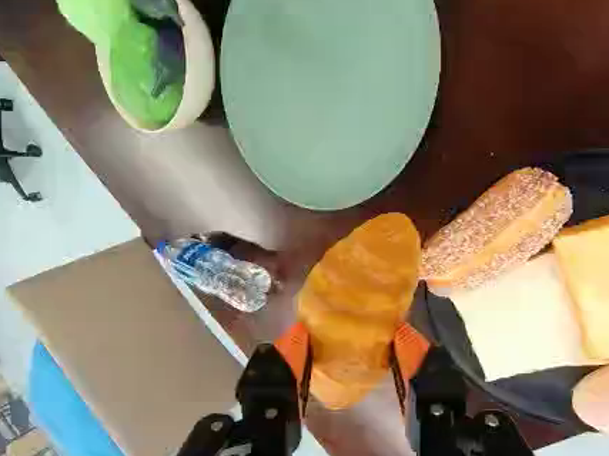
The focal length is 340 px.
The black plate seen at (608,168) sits 26.4 cm from the camera.
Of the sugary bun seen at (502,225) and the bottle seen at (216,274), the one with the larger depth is the bottle.
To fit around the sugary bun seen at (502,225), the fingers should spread 6.1 cm.
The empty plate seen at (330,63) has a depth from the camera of 34.2 cm.
